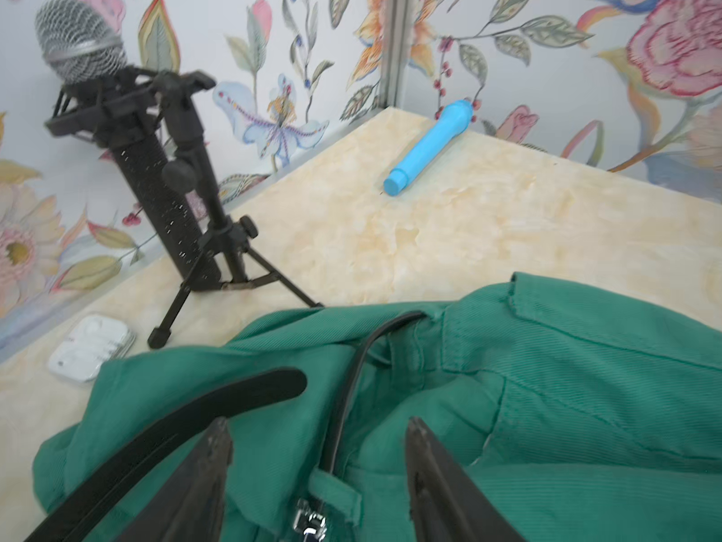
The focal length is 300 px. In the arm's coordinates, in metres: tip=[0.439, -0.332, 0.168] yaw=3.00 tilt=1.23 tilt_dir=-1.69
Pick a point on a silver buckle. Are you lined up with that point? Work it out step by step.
Silver buckle: pixel (311, 520)
Spot straight below the gripper: (330, 493)
Offset right in the image ≈ -0.011 m
Offset up in the image ≈ -0.010 m
Image right, in the arm's axes = (cos(yaw), sin(yaw)) = (cos(3.00), sin(3.00)) = (-0.990, 0.141)
Image up, in the arm's axes = (-sin(yaw), cos(yaw)) = (-0.141, -0.990)
Move = offset right · image right + offset up · image up = -0.011 · (-0.990, 0.141) + (-0.010) · (-0.141, -0.990) = (0.012, 0.008) m
Target = tip + move = (0.439, -0.332) + (0.012, 0.008) = (0.451, -0.324) m
Distance to move = √(0.012² + 0.008²) = 0.014 m
Lined up (within 0.02 m)? 0.014 < 0.02, so yes
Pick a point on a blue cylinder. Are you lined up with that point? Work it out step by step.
Blue cylinder: pixel (430, 145)
Spot straight below the gripper: (330, 493)
Offset right in the image ≈ 0.158 m
Offset up in the image ≈ 0.400 m
Image right, in the arm's axes = (cos(yaw), sin(yaw)) = (cos(3.00), sin(3.00)) = (-0.990, 0.141)
Image up, in the arm's axes = (-sin(yaw), cos(yaw)) = (-0.141, -0.990)
Move = offset right · image right + offset up · image up = 0.158 · (-0.990, 0.141) + 0.400 · (-0.141, -0.990) = (-0.213, -0.374) m
Target = tip + move = (0.439, -0.332) + (-0.213, -0.374) = (0.226, -0.706) m
Distance to move = √((-0.213)² + (-0.374)²) = 0.430 m
Lined up (within 0.02 m)? 0.430 ≥ 0.02, so no
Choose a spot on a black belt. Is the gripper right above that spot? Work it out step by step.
Black belt: pixel (180, 423)
Spot straight below the gripper: (330, 493)
Offset right in the image ≈ -0.097 m
Offset up in the image ≈ 0.037 m
Image right, in the arm's axes = (cos(yaw), sin(yaw)) = (cos(3.00), sin(3.00)) = (-0.990, 0.141)
Image up, in the arm's axes = (-sin(yaw), cos(yaw)) = (-0.141, -0.990)
Move = offset right · image right + offset up · image up = -0.097 · (-0.990, 0.141) + 0.037 · (-0.141, -0.990) = (0.091, -0.050) m
Target = tip + move = (0.439, -0.332) + (0.091, -0.050) = (0.530, -0.382) m
Distance to move = √(0.091² + (-0.050)²) = 0.104 m
Lined up (within 0.02 m)? 0.104 ≥ 0.02, so no
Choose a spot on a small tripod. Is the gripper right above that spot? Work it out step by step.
Small tripod: pixel (203, 175)
Spot straight below the gripper: (330, 493)
Offset right in the image ≈ -0.083 m
Offset up in the image ≈ 0.162 m
Image right, in the arm's axes = (cos(yaw), sin(yaw)) = (cos(3.00), sin(3.00)) = (-0.990, 0.141)
Image up, in the arm's axes = (-sin(yaw), cos(yaw)) = (-0.141, -0.990)
Move = offset right · image right + offset up · image up = -0.083 · (-0.990, 0.141) + 0.162 · (-0.141, -0.990) = (0.059, -0.172) m
Target = tip + move = (0.439, -0.332) + (0.059, -0.172) = (0.498, -0.504) m
Distance to move = √(0.059² + (-0.172)²) = 0.182 m
Lined up (within 0.02 m)? 0.182 ≥ 0.02, so no
